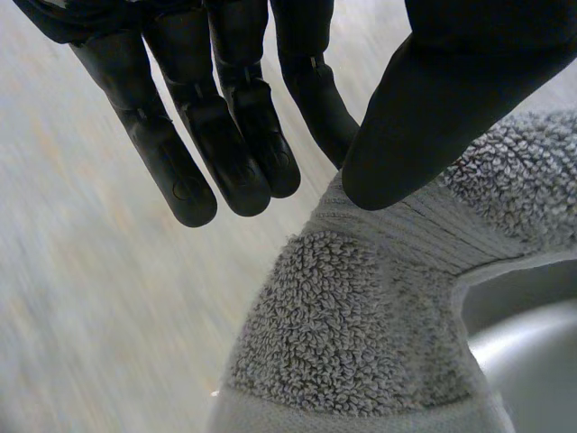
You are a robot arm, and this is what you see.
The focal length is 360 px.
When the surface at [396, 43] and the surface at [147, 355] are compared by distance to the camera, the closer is the surface at [147, 355].
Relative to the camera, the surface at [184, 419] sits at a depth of 50.9 cm.
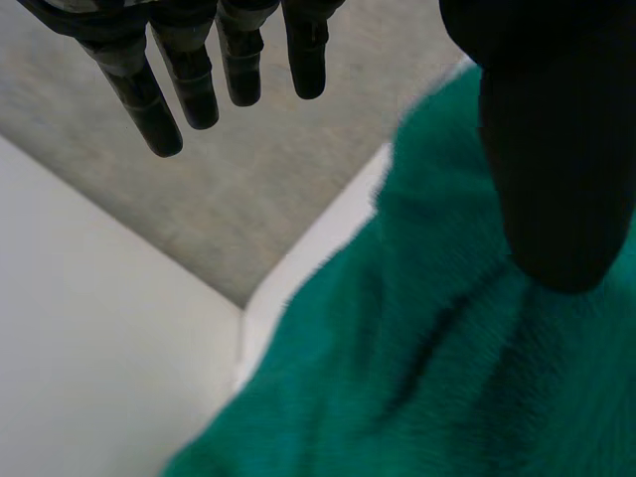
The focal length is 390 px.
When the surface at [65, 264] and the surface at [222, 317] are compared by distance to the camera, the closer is the surface at [65, 264].
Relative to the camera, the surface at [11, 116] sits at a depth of 46.3 cm.
